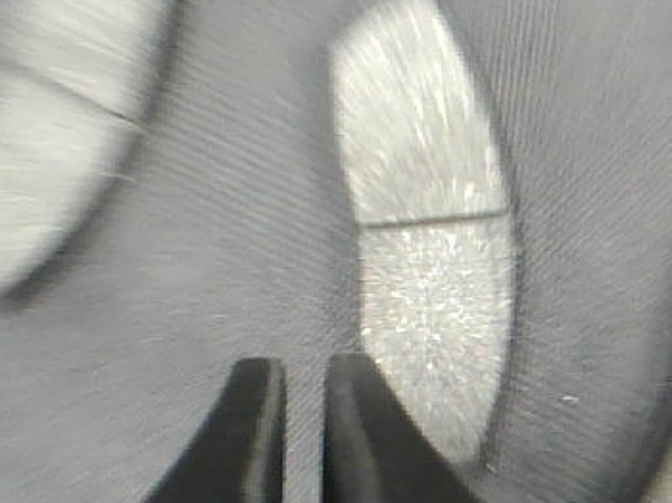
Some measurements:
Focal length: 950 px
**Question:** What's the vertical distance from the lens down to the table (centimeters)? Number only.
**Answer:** 23.8

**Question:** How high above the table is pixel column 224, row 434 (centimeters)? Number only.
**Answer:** 14.8

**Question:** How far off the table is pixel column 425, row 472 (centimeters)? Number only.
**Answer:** 15.2

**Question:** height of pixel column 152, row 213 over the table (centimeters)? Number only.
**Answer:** 0.0

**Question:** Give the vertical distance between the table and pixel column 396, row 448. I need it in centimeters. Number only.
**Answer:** 14.9

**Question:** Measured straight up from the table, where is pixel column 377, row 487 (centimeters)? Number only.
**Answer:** 15.6

